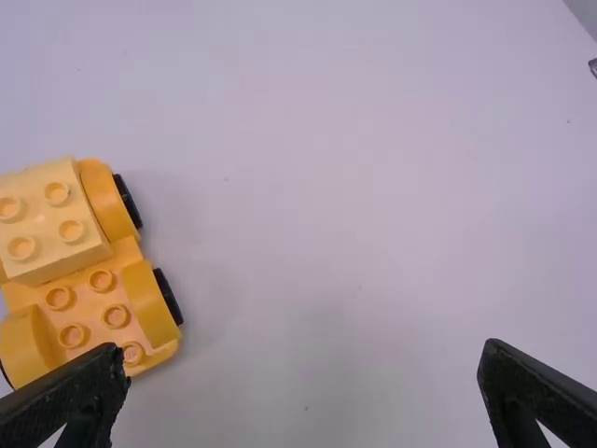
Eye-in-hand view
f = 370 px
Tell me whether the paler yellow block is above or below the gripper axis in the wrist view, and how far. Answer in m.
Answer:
Around 0.018 metres up, I think.
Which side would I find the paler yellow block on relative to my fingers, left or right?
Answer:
Should be left.
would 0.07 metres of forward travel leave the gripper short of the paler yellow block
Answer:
Nope.
